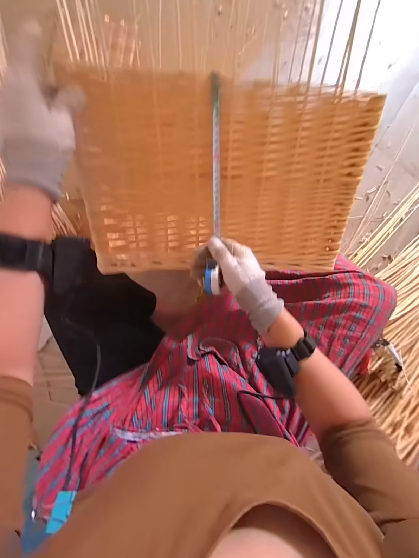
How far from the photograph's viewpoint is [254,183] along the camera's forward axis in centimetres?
39.3

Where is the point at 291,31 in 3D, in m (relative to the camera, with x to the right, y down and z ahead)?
(0.317, -0.958, 0.926)

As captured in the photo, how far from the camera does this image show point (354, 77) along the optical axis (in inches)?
36.99

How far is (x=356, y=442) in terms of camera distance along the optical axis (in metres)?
0.287

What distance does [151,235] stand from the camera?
41.6cm

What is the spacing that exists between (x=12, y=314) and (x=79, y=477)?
254 mm

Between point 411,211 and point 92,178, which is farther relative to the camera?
point 411,211

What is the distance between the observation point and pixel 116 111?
12.75 inches

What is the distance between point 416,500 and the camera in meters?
0.238

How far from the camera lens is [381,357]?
0.795 metres

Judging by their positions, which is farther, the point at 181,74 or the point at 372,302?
the point at 372,302

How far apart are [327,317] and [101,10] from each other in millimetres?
1290

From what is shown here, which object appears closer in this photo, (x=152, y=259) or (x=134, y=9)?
(x=152, y=259)

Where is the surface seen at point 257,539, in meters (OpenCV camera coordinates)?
(0.035, 0.188, 0.173)

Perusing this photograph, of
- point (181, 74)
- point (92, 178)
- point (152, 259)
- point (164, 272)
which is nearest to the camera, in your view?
point (181, 74)

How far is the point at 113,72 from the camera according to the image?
303 millimetres

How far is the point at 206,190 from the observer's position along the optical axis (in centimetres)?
39.4

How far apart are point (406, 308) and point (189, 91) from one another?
932mm

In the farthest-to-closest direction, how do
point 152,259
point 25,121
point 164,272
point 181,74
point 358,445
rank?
point 164,272, point 152,259, point 181,74, point 358,445, point 25,121

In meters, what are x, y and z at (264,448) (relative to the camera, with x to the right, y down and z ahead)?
(0.056, 0.173, 0.245)

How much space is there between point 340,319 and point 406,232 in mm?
802

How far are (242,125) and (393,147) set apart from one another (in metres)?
0.978

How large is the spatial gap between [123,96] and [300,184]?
29.3 centimetres
